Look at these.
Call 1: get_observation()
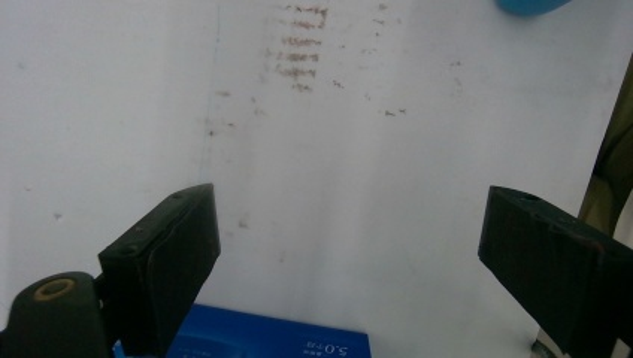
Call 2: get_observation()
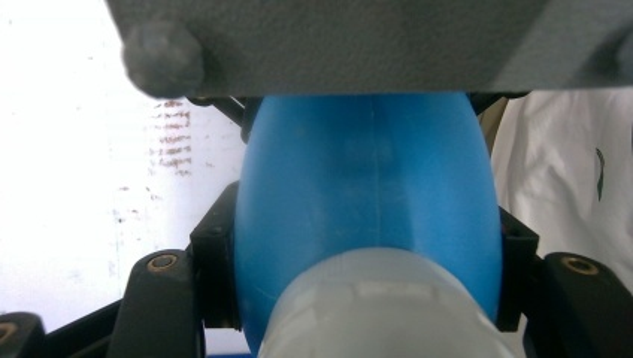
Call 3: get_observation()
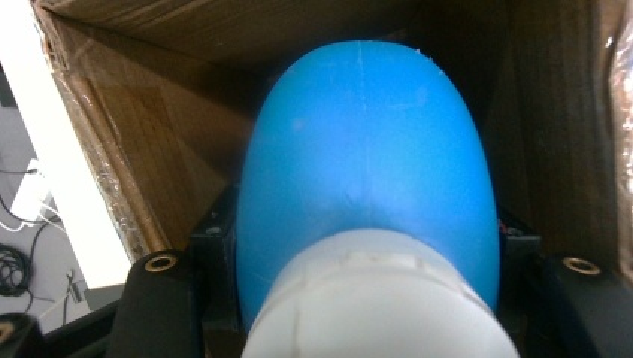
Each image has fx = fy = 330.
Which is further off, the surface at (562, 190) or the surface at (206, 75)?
The surface at (206, 75).
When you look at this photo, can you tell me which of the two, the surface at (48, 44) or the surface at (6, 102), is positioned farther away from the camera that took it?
The surface at (6, 102).
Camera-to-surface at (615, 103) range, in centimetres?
6 centimeters.
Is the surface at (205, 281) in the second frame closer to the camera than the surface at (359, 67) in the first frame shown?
Yes.
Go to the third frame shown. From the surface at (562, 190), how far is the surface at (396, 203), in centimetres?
4 centimeters.
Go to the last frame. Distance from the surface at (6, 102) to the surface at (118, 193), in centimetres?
128 centimeters.
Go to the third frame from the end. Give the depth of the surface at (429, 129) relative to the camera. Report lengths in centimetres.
25 centimeters.
